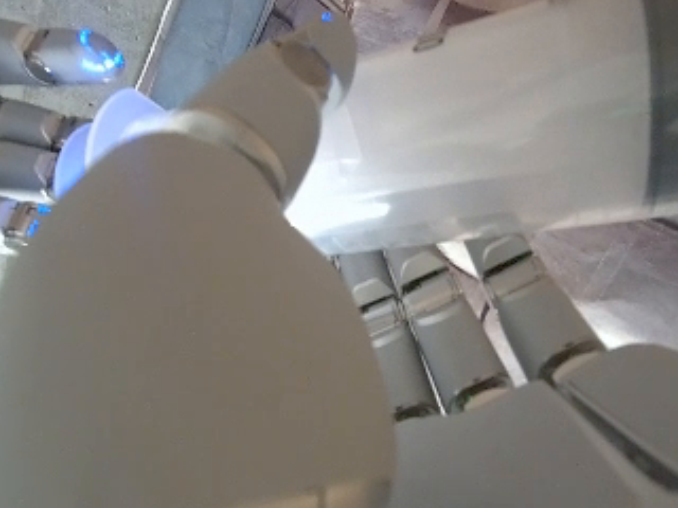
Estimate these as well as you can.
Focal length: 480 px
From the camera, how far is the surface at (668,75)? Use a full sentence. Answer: The camera is separated from the surface at (668,75) by 9 cm.
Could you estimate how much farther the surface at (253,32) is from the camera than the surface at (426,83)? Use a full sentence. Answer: Depth-wise, the surface at (253,32) exceeds the surface at (426,83) by 71 cm.
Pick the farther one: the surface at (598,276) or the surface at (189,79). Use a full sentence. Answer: Of the surface at (598,276) and the surface at (189,79), the one sitting further away is the surface at (189,79).
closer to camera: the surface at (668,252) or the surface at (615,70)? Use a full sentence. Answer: Comparing how far the surface at (668,252) and the surface at (615,70) are from the camera, the nearer is the surface at (615,70).
